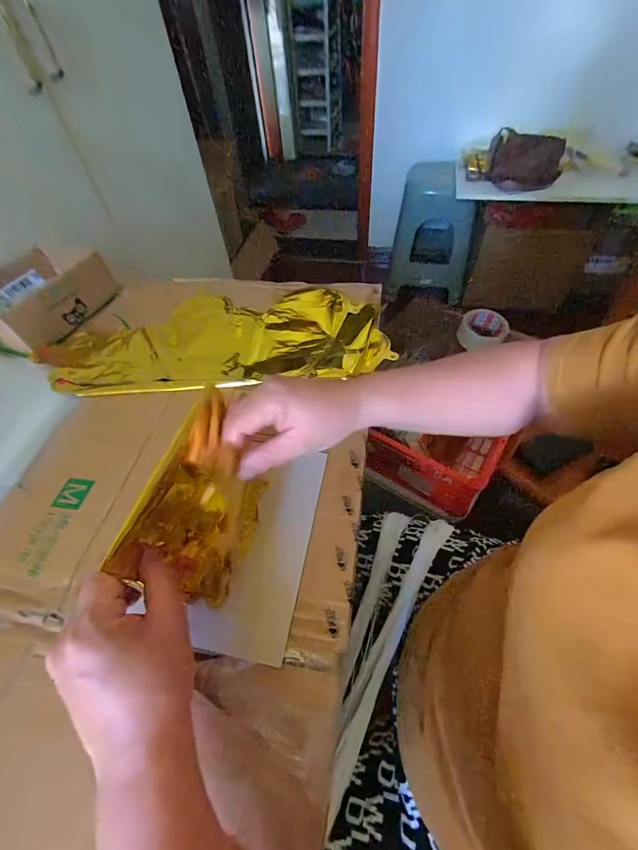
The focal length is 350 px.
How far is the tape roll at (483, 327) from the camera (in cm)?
78.0
